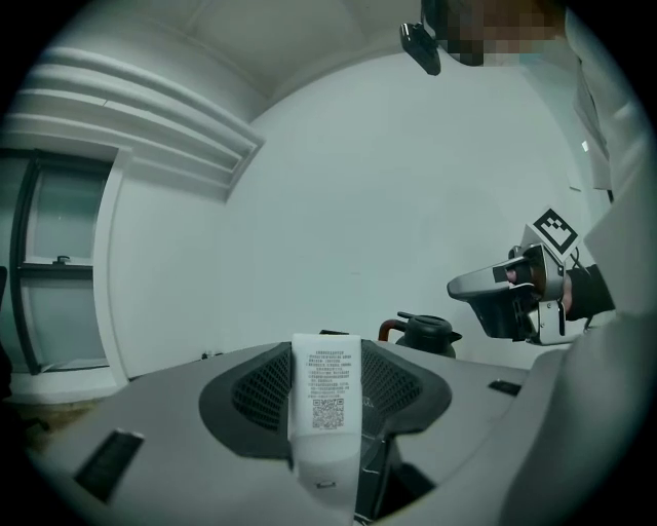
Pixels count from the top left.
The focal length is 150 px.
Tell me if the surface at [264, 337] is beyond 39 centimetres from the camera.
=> Yep.
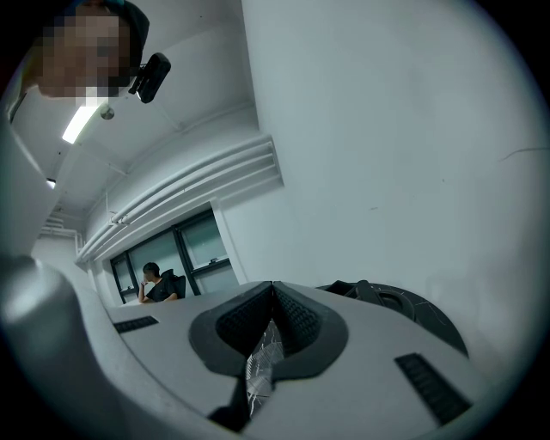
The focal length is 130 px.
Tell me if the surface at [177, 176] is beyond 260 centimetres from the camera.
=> Nope.
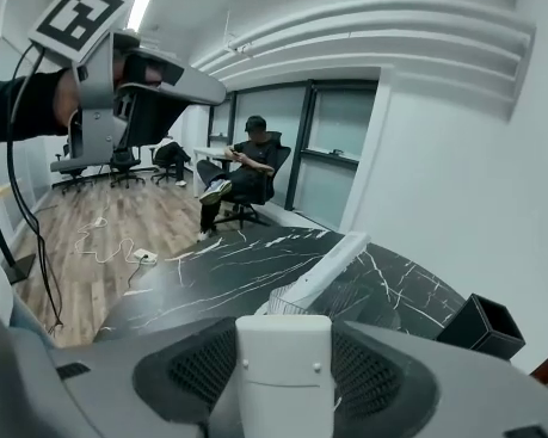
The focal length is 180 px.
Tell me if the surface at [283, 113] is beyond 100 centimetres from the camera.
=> Yep.
